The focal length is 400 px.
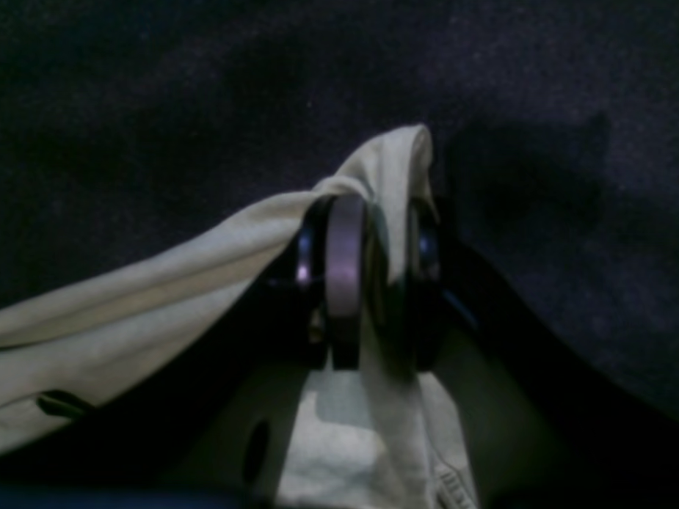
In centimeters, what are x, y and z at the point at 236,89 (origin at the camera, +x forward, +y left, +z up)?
(11.8, 2.9, 4.7)

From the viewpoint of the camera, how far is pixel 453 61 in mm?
103

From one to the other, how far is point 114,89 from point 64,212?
47mm

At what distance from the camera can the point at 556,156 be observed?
0.348ft

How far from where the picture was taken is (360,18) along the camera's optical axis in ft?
0.34

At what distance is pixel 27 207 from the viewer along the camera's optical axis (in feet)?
0.48

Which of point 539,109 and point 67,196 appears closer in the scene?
point 539,109

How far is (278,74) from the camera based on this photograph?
0.11 meters

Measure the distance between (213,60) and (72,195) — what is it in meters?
0.07

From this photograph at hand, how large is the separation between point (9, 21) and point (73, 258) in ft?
0.24

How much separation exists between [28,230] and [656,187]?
0.20 meters

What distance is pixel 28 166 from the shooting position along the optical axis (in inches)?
5.52

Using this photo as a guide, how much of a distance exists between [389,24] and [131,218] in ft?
0.33

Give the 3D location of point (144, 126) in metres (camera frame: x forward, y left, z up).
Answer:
(0.127, 0.058, 0.038)

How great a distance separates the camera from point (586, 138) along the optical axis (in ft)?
0.34

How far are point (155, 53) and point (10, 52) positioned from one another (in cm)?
4.6

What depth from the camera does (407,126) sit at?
0.365 feet

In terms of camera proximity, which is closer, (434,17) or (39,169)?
(434,17)

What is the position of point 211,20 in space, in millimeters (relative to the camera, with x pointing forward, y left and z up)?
(113, 34, 63)

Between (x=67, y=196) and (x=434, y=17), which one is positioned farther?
(x=67, y=196)

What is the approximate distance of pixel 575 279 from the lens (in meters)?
0.12
